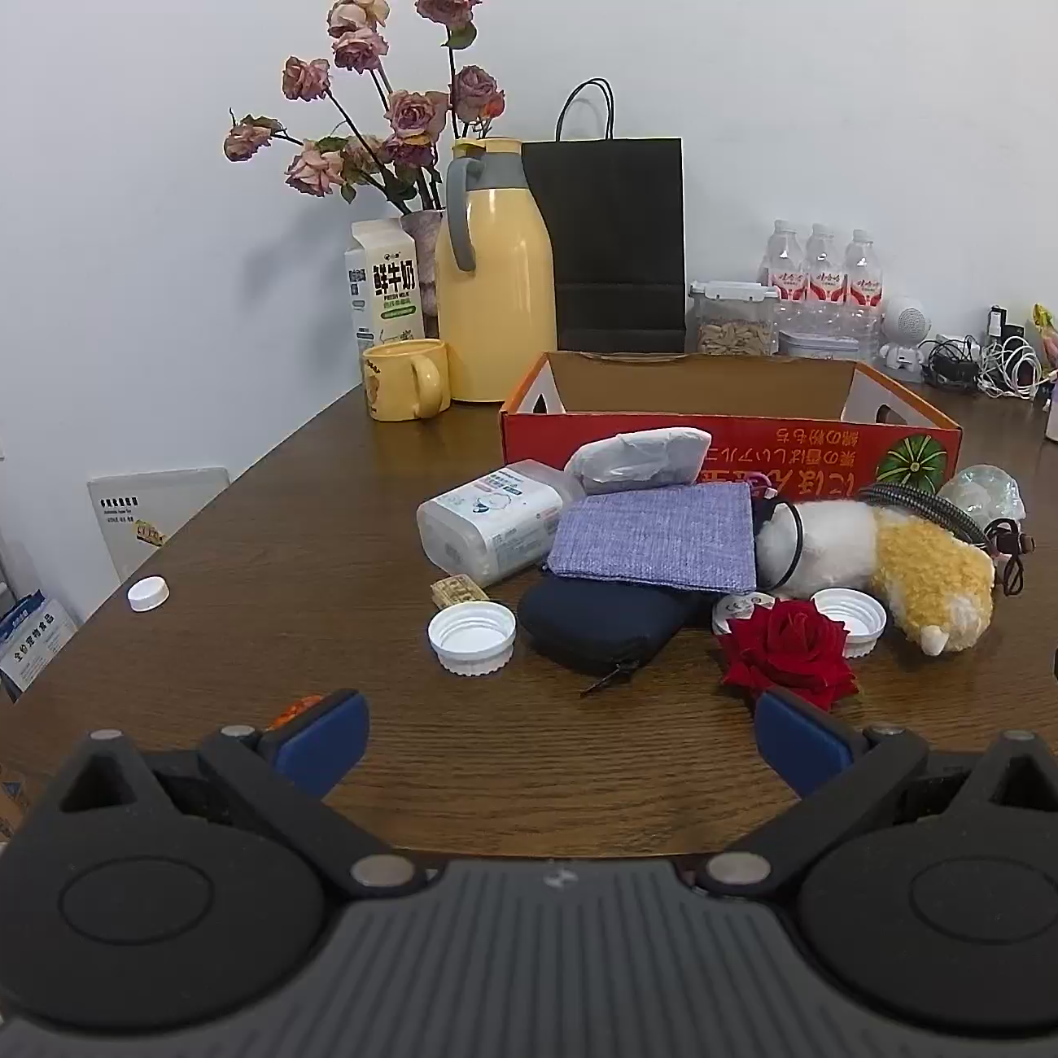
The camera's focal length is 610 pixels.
<question>If the red rose located at (792, 648) tows the yellow thermos jug located at (495, 269) behind it, which way is the pair heading in the image, left or right?</question>
<answer>right</answer>
<question>If the lens is focused on the yellow mug located at (405, 379), should I tell the photographer to turn the focus nearer or farther to sharpen the dark zip pouch located at (609, 623)?</question>
<answer>nearer</answer>
<question>To switch this shot from landscape to portrait, suppose you rotate it a quarter turn to the left, counterclockwise. Would the red rose located at (792, 648) then sit below or above the white bottle cap located at (472, 636)?</question>
<answer>above</answer>
<question>Would a depth camera at this viewpoint give the yellow mug located at (405, 379) a lesser depth reading than the white bottle cap located at (472, 636)?</question>
<answer>no</answer>
<question>In a depth map coloured red for near and blue for far, would the white bottle cap located at (472, 636) be redder than the yellow thermos jug located at (495, 269)?</question>
<answer>yes</answer>
